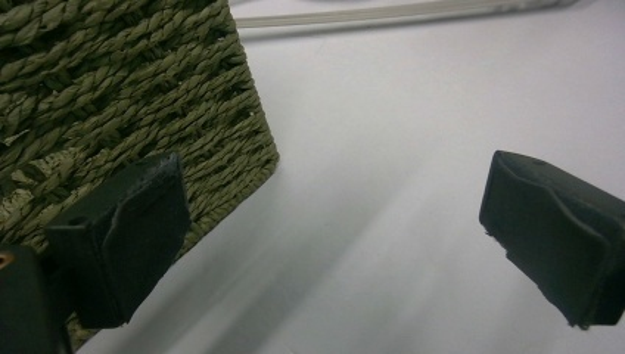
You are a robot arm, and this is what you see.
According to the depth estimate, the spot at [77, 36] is 0.08 meters from the camera.
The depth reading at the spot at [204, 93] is 0.12 meters.
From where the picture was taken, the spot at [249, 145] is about 0.15 meters away.
